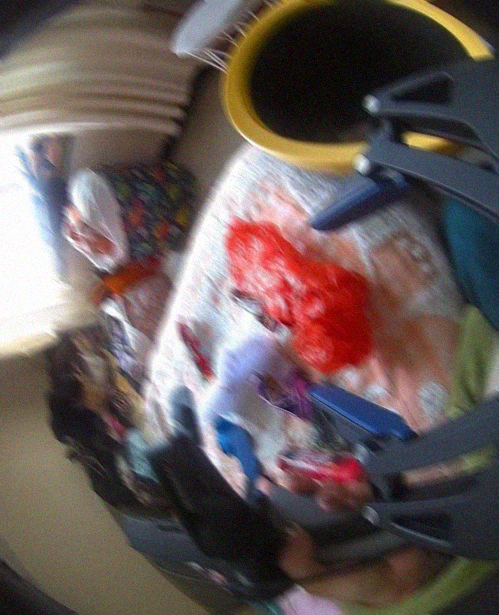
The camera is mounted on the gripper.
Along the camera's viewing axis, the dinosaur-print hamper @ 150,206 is 910 mm out.
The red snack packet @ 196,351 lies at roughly 316 mm from the camera.
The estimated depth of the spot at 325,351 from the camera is 143 mm.
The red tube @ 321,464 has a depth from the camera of 188 mm.
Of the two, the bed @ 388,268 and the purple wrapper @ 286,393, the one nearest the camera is the bed.
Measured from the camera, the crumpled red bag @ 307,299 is 154 mm away.
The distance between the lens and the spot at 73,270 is 1288 mm.
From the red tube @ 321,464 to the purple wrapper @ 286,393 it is 85 mm.
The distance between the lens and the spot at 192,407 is 155 mm.
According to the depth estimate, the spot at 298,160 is 146 mm from the camera.
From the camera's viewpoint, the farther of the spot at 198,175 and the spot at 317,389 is the spot at 198,175.
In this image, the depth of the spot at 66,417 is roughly 1143 mm.
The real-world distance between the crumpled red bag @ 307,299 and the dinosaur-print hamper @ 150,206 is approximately 1004 mm.
